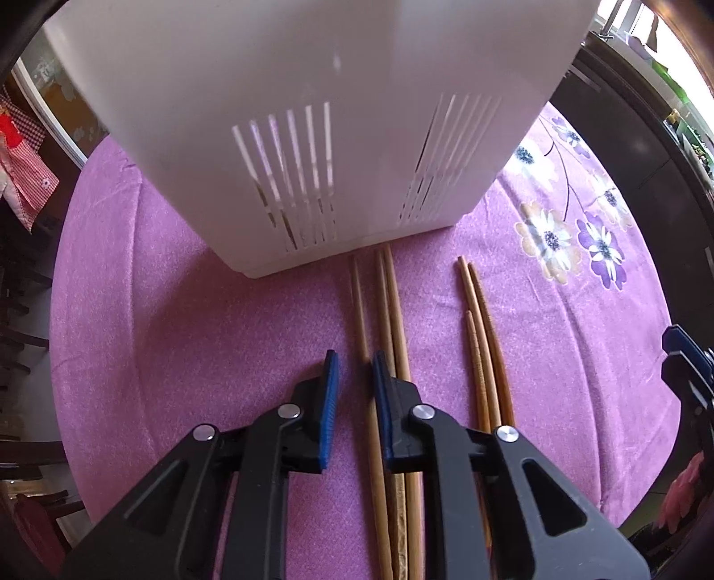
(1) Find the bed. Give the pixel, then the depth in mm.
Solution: This photo doesn't show any bed.
(2) Looking at this photo, what's the depth of point (568,408) in mm? No need to be exact.
Solution: 121 mm.
(3) How far away does point (470,107) sit from the point where this was shot in mm? No need to be exact.
Solution: 61 mm.
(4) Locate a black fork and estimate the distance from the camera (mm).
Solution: I can't see the black fork here.
